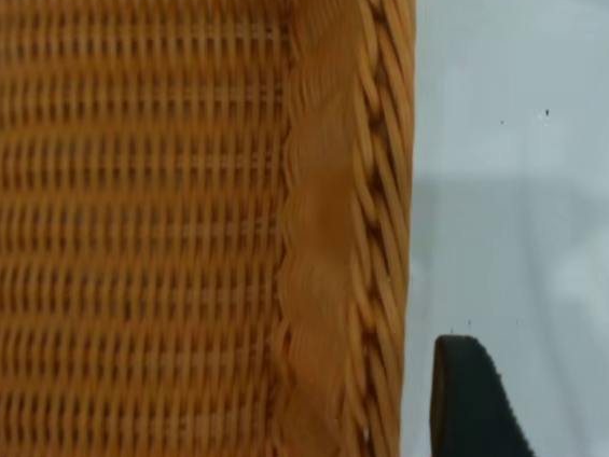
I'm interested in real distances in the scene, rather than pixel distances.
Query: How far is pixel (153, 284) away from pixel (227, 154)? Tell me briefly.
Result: approx 5.4 cm
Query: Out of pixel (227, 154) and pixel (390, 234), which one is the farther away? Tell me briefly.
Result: Pixel (227, 154) is the more distant one.
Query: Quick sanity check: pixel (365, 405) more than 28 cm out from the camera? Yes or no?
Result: No
